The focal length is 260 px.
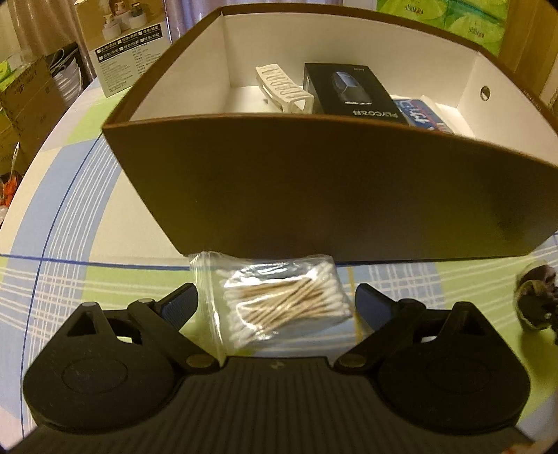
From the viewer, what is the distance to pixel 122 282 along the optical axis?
17.2 centimetres

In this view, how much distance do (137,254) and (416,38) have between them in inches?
14.74

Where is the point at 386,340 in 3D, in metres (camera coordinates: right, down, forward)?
(0.033, 0.036, 0.068)

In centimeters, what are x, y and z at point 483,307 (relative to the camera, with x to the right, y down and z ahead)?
(17.0, 6.9, 15.4)

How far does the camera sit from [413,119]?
0.728 ft

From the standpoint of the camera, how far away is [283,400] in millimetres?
47

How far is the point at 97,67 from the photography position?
0.27 metres

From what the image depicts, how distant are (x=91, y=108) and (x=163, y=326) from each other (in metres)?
0.41

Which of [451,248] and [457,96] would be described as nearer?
[451,248]

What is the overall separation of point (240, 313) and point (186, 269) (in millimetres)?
58

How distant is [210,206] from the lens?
12.5 centimetres

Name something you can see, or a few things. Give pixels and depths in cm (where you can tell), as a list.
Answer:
- blue pack [422, 114]: 22.9 cm
- white slotted holder [283, 87]: 22.4 cm
- scrunchie [537, 297]
- black product carton [352, 94]: 21.6 cm
- brown box [314, 196]: 11.3 cm

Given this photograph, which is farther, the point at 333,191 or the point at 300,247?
the point at 300,247

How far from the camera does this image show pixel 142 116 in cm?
11.0

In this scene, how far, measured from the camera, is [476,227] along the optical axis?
131mm

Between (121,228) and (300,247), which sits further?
(121,228)

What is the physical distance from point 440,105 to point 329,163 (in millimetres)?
326

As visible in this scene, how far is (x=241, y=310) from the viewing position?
146mm
